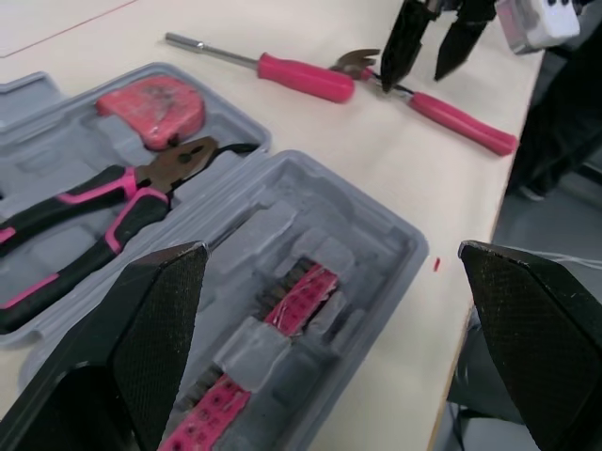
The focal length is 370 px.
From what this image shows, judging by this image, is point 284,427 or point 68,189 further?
point 68,189

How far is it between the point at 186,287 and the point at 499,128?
1.272 ft

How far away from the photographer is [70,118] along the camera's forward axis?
246 mm

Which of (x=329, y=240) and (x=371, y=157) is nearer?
(x=329, y=240)

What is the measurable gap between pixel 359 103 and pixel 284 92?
0.234ft

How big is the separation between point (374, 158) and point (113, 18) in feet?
0.908

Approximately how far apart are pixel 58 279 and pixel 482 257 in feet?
0.624

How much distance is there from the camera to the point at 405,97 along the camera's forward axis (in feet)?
1.214

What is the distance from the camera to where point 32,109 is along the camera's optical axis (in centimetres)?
23.6

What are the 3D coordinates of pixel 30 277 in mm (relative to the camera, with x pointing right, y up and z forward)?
(-138, -26, 184)

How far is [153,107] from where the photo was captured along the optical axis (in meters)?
0.257

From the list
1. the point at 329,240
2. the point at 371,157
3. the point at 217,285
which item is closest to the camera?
the point at 217,285

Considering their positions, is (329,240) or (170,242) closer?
(170,242)

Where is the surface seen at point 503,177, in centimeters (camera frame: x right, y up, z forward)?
(18.2, 4.4, 33.7)

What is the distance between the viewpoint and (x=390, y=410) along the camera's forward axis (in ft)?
0.652

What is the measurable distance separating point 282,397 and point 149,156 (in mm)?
169

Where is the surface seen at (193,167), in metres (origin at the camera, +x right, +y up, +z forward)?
(-0.072, 0.037, 0.240)

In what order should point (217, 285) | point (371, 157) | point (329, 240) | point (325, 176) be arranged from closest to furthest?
point (217, 285)
point (329, 240)
point (325, 176)
point (371, 157)

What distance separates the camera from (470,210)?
0.301 meters

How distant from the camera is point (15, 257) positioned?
189 millimetres

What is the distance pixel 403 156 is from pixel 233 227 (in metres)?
0.170

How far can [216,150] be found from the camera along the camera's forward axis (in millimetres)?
257

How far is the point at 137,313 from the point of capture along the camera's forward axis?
0.062 meters
